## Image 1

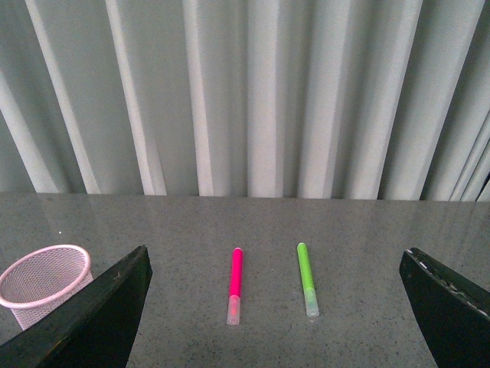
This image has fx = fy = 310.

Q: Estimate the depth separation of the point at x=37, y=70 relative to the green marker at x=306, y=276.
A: about 13.6 centimeters
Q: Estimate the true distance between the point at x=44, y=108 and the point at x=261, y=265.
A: about 53.1 centimeters
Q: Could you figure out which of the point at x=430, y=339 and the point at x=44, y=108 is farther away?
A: the point at x=44, y=108
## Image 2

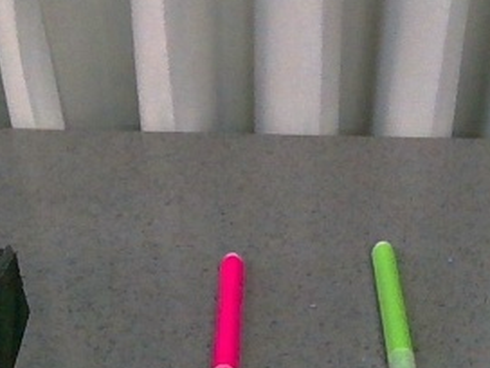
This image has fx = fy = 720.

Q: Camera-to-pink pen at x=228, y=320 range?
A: about 44.4 centimeters
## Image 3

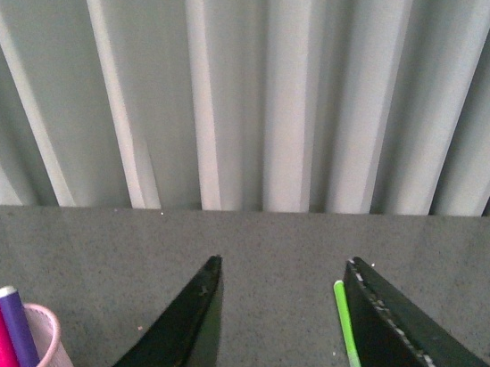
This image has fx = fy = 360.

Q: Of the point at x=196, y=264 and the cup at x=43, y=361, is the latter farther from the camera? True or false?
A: false
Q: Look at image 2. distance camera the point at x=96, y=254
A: about 52.2 centimeters
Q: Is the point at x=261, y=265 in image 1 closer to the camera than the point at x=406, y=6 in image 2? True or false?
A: true
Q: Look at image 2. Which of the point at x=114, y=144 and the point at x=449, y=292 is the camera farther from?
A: the point at x=114, y=144
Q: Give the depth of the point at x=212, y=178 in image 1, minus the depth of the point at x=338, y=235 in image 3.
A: 9.2 centimeters
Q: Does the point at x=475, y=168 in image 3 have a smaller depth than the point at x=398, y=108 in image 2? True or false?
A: true
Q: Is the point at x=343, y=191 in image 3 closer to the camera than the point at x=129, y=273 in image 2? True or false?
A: false
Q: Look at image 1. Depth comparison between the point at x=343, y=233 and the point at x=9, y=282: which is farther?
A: the point at x=343, y=233
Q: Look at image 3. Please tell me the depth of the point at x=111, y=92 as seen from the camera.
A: about 49.3 centimeters
